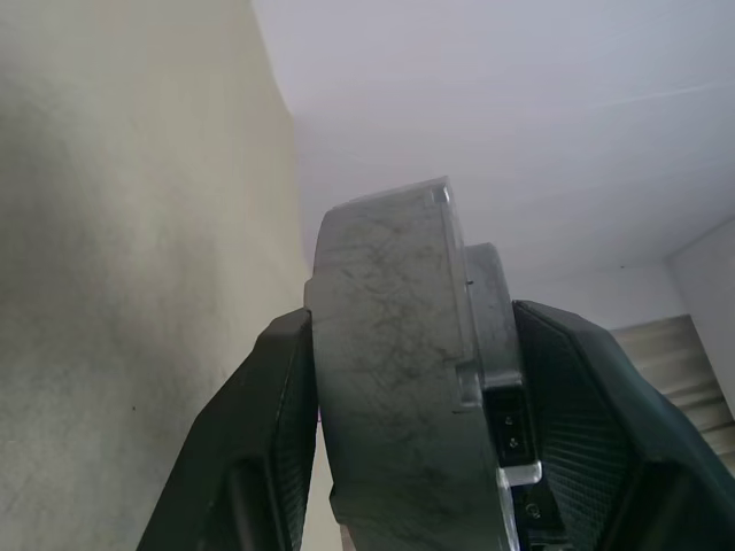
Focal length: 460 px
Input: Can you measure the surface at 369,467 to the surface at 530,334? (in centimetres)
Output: 3.8 cm
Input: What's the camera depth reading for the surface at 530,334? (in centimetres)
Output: 8.5 cm
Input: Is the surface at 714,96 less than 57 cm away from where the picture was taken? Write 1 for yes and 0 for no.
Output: 0
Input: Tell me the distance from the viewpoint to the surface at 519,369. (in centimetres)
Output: 7.9 cm
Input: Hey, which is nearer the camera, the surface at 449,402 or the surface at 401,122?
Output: the surface at 449,402
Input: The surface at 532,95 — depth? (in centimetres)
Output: 81.9 cm
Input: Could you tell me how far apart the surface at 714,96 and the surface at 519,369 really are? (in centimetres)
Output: 110.1 cm
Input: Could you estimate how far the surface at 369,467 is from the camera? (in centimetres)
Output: 7.7 cm
